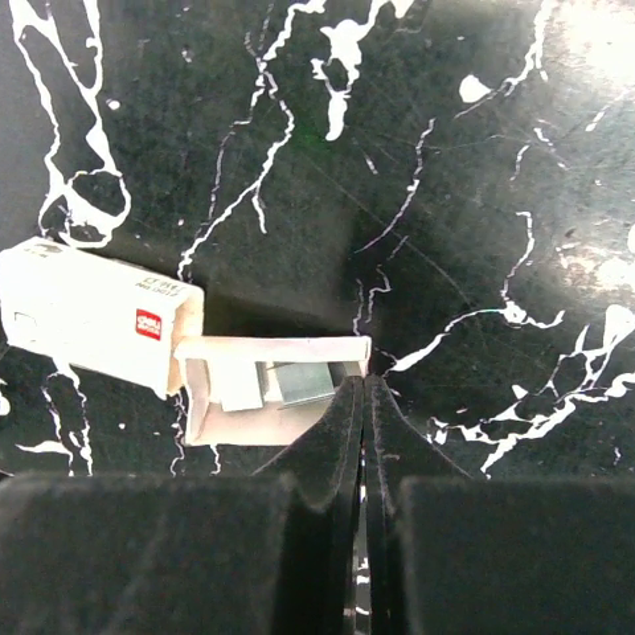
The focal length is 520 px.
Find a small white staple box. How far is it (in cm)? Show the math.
Location: (114, 318)
Opposite edges: (75, 366), (111, 261)
Span in the image = sqrt((111 - 75)^2 + (366 - 261)^2) = 111 px
Real span: about 3.3 cm
Depth = focal length * real span / span in the image = 520 * 3.3 / 111 = 15.5 cm
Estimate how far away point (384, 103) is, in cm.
12.3
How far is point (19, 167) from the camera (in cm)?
14.8
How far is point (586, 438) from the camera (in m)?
0.15
